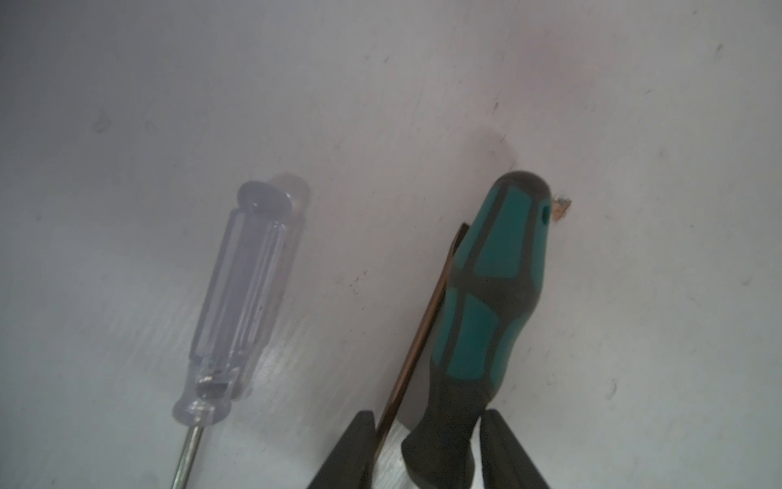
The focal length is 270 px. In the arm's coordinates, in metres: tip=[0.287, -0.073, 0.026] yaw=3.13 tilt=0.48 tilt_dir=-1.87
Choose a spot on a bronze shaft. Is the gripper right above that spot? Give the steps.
Bronze shaft: at (423, 322)
Going straight down, the gripper lands at: (404, 396)
Error right in the image ≈ 0.007 m
Error up in the image ≈ 0.026 m
Image right, in the arm's axes = (cos(yaw), sin(yaw)) = (cos(3.13), sin(3.13)) = (-1.000, 0.012)
Image up, in the arm's axes = (-sin(yaw), cos(yaw)) = (-0.012, -1.000)
Move = error right × image right + error up × image up = 0.007 × (-1.000, 0.012) + 0.026 × (-0.012, -1.000) = (-0.007, -0.026) m
Goal = tip + move = (0.287, -0.073) + (-0.007, -0.026) = (0.280, -0.099) m
Length of the move = √((-0.007)² + (-0.026)²) = 0.027 m
Lined up (within 0.02 m)? 0.027 ≥ 0.02, so no
